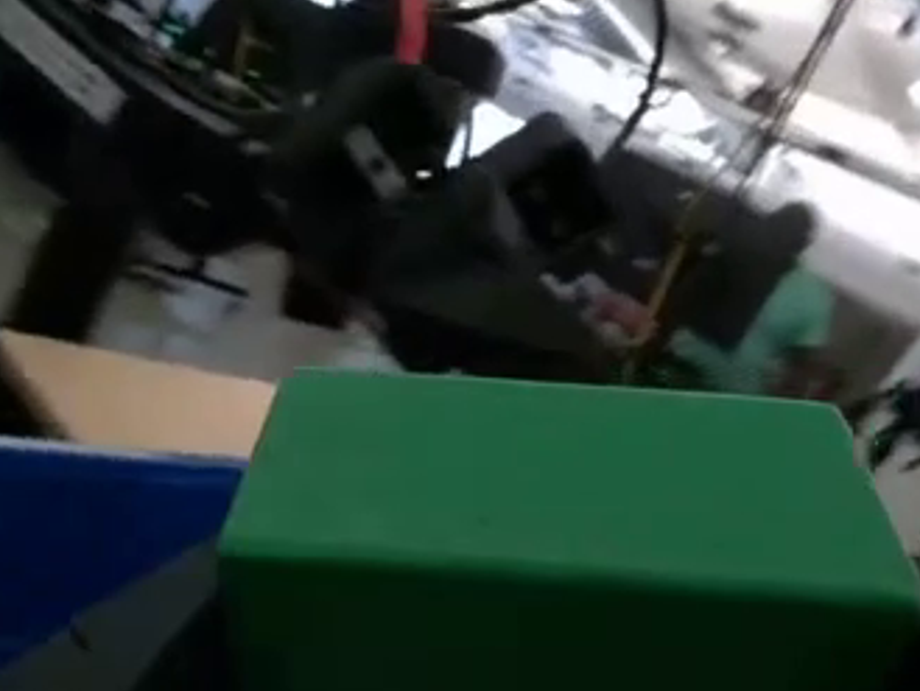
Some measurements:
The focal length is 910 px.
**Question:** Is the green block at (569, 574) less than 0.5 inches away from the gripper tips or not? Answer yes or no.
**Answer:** No.

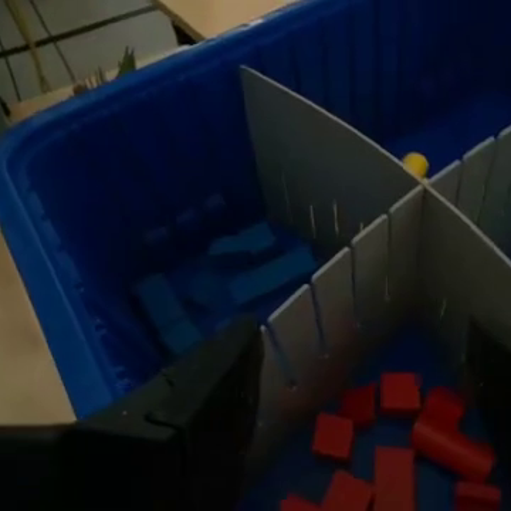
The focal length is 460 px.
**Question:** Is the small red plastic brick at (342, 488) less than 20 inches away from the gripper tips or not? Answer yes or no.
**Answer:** Yes.

